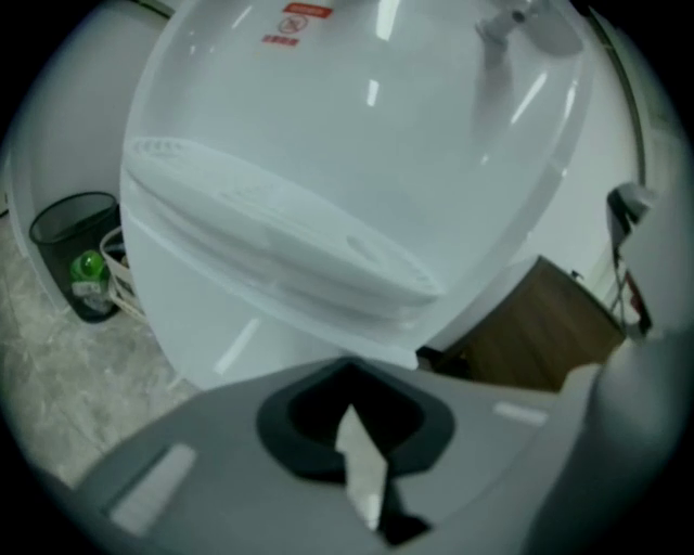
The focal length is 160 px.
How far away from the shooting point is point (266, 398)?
55 mm

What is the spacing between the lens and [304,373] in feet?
0.270

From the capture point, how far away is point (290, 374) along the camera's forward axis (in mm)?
79

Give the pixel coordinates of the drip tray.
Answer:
(283, 233)

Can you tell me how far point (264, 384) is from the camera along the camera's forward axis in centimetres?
6.6

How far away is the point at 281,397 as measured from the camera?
5.7 centimetres

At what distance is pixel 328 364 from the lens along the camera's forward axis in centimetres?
9.5

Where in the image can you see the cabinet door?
(207, 326)

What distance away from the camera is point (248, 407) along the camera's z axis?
1.87 inches

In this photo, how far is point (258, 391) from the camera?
0.193 ft
